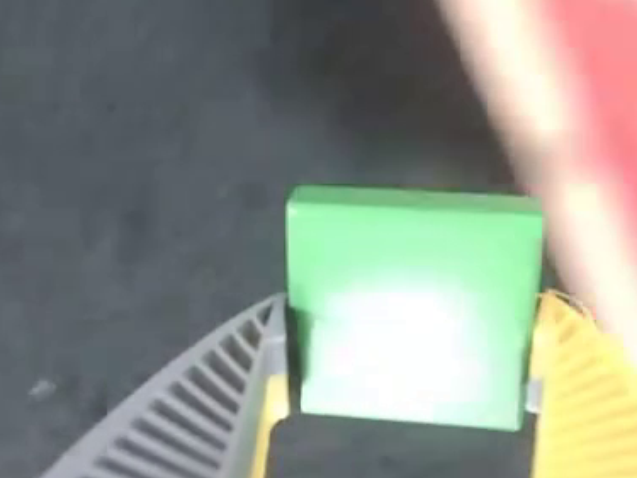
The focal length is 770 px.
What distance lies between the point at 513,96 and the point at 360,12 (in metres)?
0.032

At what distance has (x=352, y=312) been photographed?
0.125 meters

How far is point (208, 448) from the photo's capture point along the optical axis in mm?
94

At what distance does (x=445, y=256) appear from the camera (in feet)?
0.390

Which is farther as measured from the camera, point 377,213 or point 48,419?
point 48,419

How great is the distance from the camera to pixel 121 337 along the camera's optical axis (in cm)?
17.7

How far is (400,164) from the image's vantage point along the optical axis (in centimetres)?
15.2

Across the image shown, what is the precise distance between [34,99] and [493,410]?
0.341 feet

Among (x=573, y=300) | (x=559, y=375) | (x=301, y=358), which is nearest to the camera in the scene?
(x=559, y=375)

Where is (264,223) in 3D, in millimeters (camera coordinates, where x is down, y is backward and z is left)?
(-3, -161, 11)

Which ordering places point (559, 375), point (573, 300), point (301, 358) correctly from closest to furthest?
point (559, 375), point (301, 358), point (573, 300)

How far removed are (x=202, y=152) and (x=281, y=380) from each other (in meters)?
0.057

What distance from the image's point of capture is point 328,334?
0.127m

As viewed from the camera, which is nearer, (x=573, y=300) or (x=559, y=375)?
(x=559, y=375)

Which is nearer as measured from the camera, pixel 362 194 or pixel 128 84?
pixel 362 194

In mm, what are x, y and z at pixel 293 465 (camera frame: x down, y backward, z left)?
(54, -188, 6)

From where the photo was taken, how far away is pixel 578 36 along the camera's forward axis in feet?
0.443

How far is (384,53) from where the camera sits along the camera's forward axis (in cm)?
14.2

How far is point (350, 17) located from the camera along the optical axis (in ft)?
0.458

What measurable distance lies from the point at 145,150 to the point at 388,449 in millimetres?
89

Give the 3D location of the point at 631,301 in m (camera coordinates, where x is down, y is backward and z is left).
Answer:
(0.013, -0.158, -0.065)

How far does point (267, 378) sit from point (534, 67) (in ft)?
0.243

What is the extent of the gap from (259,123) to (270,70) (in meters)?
0.011
